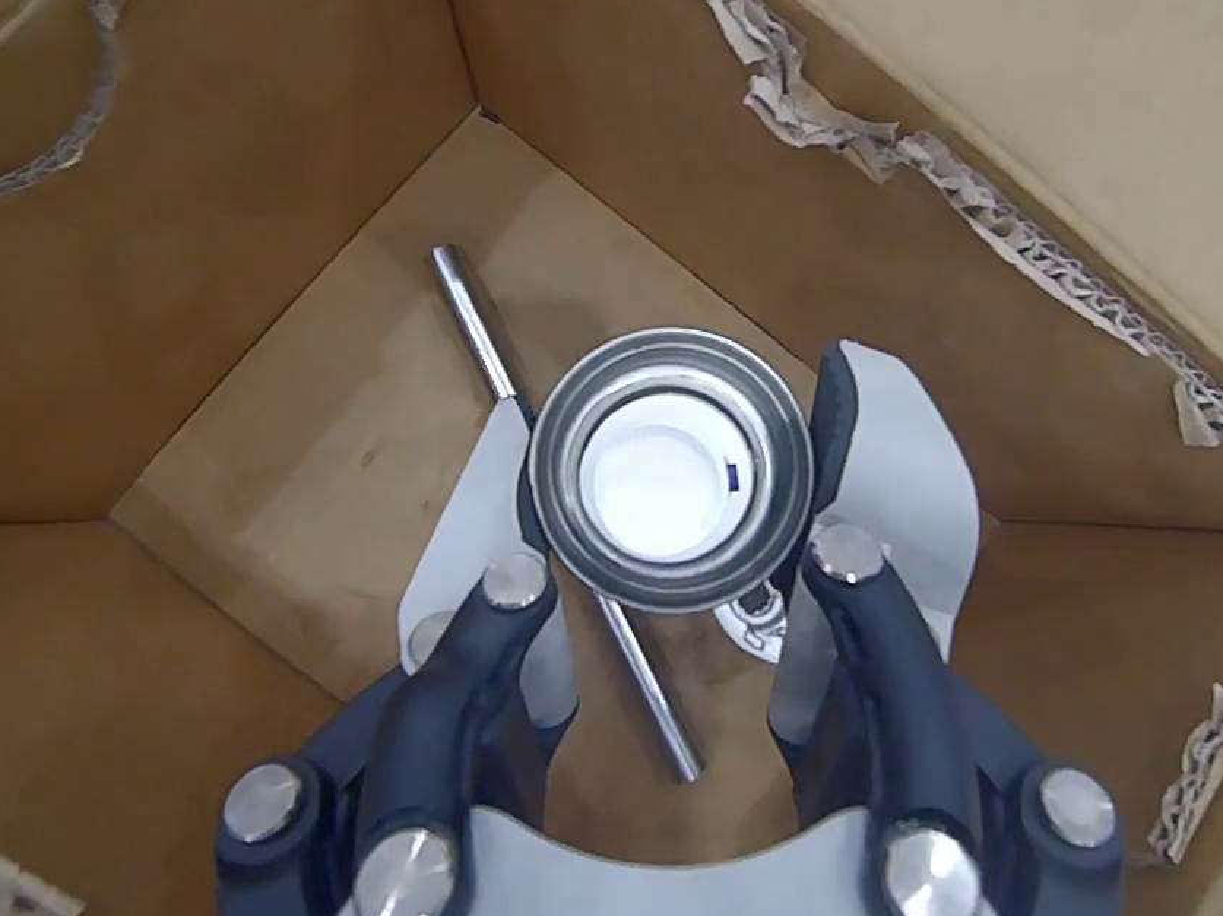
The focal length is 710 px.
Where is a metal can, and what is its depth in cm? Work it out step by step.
Position in the image: (672, 453)
Edges: (670, 327), (670, 612)
Size in the image = 612 - 327 = 285 px
Real size ≈ 4.5 cm
Depth = focal length × real size / size in the image = 710 × 4.5 / 285 = 11.2 cm
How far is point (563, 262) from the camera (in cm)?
29.8
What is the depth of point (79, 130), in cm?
15.4
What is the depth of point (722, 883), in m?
0.065
